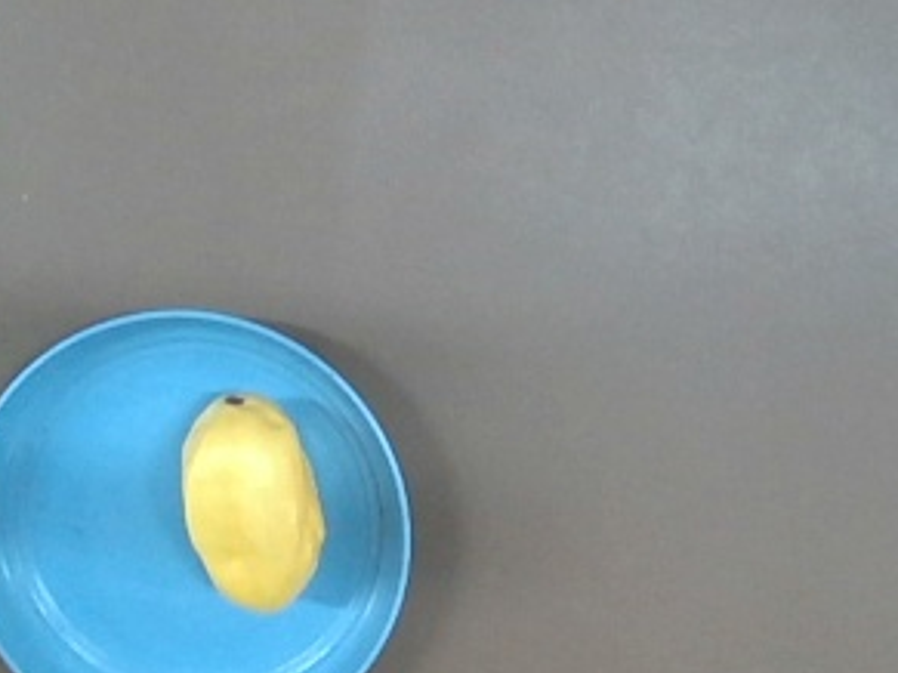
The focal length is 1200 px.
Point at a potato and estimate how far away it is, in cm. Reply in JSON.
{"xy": [248, 501], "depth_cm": 47.5}
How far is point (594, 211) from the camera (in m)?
0.53
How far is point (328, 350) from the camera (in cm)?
53.3
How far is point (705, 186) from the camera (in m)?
0.52
